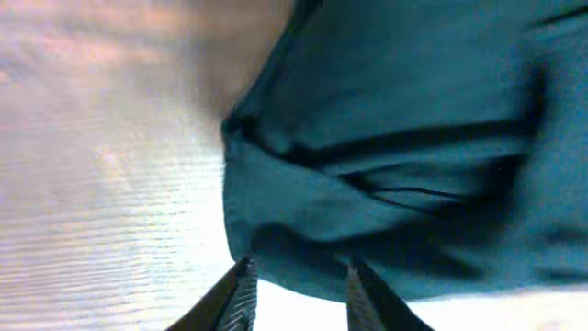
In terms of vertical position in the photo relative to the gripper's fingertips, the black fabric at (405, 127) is further up.
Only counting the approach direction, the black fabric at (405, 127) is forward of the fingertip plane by 7.3 cm.
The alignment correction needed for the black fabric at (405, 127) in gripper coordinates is 5.6 cm right and 2.4 cm up.
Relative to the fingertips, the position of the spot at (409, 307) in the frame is lower.
